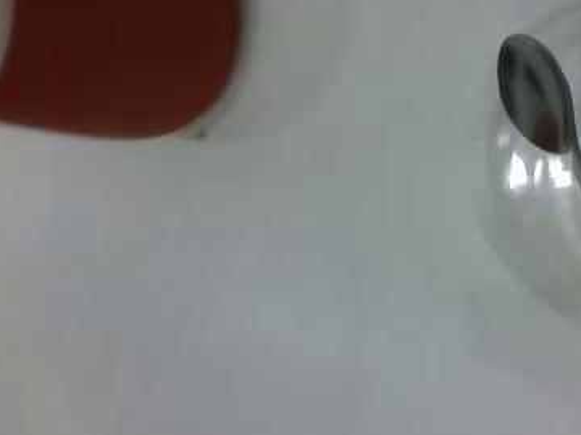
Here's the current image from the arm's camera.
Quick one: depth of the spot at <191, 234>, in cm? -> approx. 38.5 cm
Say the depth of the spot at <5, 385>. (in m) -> approx. 0.512 m
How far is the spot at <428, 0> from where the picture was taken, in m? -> approx. 0.287 m
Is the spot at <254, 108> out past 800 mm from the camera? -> no
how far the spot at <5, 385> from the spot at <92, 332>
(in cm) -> approx. 9.4 cm
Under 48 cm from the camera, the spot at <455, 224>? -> yes
